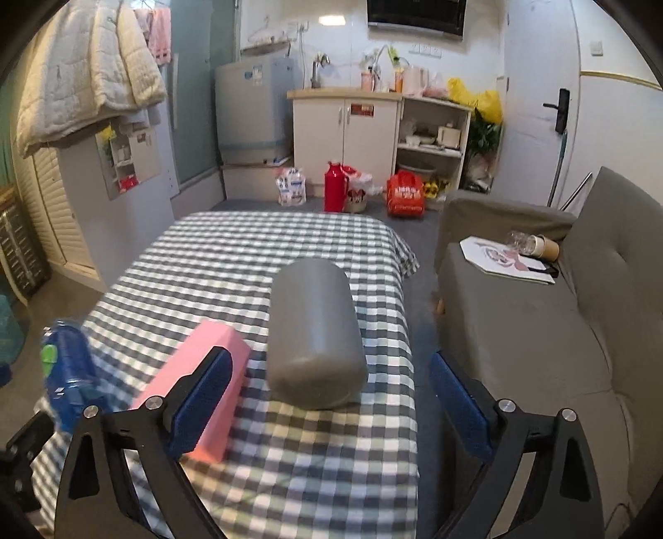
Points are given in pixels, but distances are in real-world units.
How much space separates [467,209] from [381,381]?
762 millimetres

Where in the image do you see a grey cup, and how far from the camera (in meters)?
(315, 332), 0.158 meters

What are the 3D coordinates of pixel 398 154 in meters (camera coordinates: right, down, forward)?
(0.476, -0.892, 1.637)

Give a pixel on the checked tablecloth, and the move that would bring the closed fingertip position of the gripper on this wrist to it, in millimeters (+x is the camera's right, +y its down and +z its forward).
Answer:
(249,257), offset (-112, -65, 202)

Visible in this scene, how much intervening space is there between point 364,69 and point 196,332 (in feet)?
6.926

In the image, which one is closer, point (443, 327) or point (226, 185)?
point (443, 327)

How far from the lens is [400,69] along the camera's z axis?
4.503ft

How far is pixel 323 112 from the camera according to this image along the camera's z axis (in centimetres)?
143.2

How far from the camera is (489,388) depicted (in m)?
0.377

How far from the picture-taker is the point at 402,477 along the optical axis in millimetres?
131

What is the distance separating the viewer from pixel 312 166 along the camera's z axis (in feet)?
5.505

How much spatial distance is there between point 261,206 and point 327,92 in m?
0.925

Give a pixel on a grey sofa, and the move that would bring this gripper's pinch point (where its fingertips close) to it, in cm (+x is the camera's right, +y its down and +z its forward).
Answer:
[539,332], offset (50.5, 9.4, 33.3)

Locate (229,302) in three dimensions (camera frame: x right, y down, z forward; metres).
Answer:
(-0.112, 0.026, 0.264)

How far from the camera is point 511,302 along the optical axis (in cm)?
54.6

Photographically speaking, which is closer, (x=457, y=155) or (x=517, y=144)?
(x=517, y=144)

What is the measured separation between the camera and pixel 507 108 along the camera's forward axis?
1202mm

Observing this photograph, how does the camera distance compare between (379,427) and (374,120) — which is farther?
(374,120)

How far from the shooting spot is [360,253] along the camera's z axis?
1.110 ft

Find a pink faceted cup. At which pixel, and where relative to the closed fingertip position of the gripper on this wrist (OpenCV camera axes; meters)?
(181, 361), offset (-0.103, 0.020, 0.016)

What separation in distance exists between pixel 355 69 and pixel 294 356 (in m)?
2.123

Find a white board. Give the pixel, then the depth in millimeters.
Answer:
[506, 259], 685 millimeters
